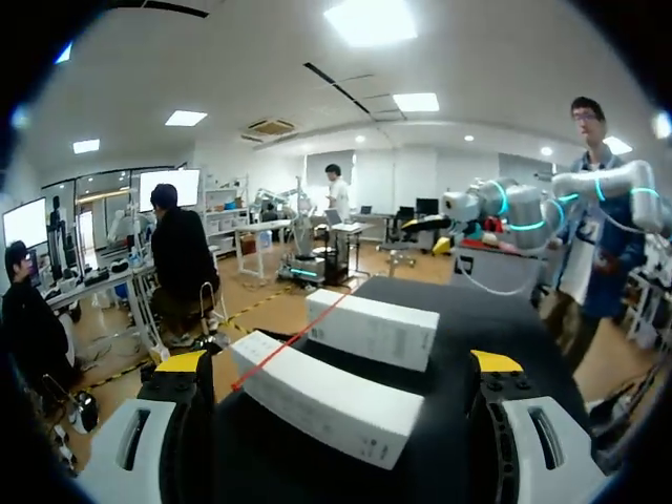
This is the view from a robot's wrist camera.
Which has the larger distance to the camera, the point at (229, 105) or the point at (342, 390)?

the point at (229, 105)

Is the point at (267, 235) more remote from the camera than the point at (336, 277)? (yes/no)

yes

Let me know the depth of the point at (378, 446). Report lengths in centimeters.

18cm

